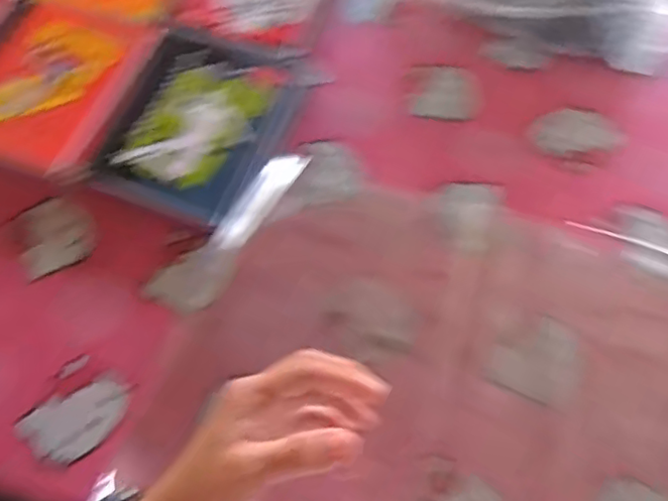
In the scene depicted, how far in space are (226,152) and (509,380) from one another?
34.0cm

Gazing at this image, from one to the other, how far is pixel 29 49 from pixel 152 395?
1.359 feet

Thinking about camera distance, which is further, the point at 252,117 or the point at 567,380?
the point at 252,117

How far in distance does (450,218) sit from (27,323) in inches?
15.95

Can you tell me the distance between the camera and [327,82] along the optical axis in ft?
2.18

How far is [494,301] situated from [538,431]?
11.4 cm

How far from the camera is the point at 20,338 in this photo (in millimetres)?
556

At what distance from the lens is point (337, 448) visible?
1.020 ft

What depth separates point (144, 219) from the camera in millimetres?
591

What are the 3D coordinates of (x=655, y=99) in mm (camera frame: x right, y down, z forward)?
(357, -170, 685)

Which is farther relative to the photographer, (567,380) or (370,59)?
(370,59)

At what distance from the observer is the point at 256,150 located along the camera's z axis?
2.005 feet

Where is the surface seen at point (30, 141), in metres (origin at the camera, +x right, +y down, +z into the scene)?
(-0.315, -0.114, 0.620)

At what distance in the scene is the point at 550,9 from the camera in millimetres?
687

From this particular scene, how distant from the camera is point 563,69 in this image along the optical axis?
2.282 ft

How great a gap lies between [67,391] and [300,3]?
0.48m

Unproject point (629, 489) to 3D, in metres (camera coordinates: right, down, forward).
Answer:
(0.232, 0.187, 0.509)

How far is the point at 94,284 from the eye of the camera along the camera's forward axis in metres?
0.57

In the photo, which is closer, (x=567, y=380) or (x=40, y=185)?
(x=567, y=380)

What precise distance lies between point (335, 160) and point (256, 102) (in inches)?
4.12

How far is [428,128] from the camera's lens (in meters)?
0.68

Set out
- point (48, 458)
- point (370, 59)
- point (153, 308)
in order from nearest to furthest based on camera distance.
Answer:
point (48, 458)
point (153, 308)
point (370, 59)

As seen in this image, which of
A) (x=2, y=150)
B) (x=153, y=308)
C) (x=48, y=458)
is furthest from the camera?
(x=2, y=150)
